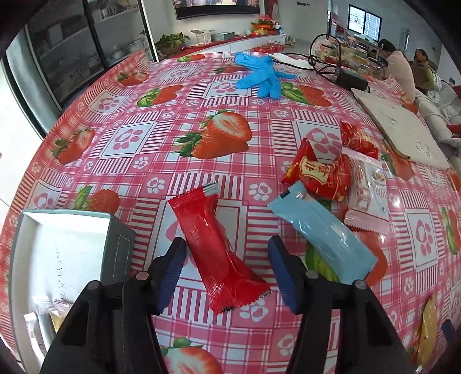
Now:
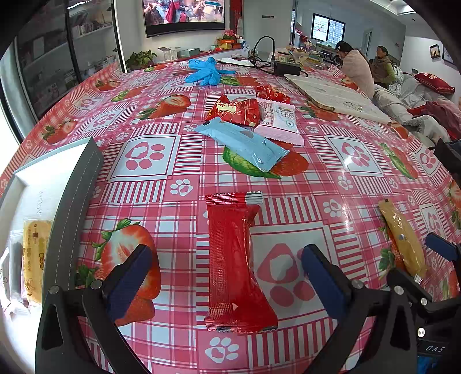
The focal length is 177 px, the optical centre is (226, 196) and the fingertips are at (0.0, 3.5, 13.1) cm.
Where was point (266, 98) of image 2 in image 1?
[354, 149]
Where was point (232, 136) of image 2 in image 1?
[325, 238]
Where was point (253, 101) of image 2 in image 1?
[344, 159]
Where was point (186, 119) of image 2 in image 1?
[250, 170]
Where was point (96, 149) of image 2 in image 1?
[122, 226]
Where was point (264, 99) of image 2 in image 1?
[353, 152]
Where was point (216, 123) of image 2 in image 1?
[299, 200]
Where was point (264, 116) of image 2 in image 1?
[358, 193]
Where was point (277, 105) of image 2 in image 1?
[368, 165]
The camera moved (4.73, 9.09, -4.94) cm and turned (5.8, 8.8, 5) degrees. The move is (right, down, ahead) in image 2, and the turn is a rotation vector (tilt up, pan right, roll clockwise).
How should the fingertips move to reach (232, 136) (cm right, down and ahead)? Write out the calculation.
In image 1: (325, 238)
Lens distortion: large, but it has little effect on this depth
Without the rotation = (325, 238) rotated by (-5.8, -8.8, -5) degrees = (298, 246)
Disparity in y = 246 - 136 = 110 px
Pixels from centre = 246 - 196 = 50 px
Depth = (focal length * move down - pixels from centre * move ahead) / disparity = (177 * 9.09 - 50 * (-4.94)) / 110 = (1608.93 - (-247)) / 110 = 1855.93 / 110 = 16.9 cm
Right of the camera ~ 0.6 cm
Down from the camera ~ -5.9 cm
Offset = (right, down, depth) - fingertips = (0.6, -5.9, 16.9) - (0.0, 3.5, 13.1) = (0.6, -9.4, 3.8) cm
Between the fingers? no
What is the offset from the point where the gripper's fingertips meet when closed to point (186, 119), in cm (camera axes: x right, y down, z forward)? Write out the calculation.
In image 1: (250, 170)
Lens distortion: too large to triangulate
Depth ~ 21.0 cm
Right of the camera ~ -5.1 cm
Down from the camera ~ -10.0 cm
Offset = (right, down, depth) - fingertips = (-5.1, -10.0, 21.0) - (0.0, 3.5, 13.1) = (-5.1, -13.5, 7.9) cm
Between the fingers? no
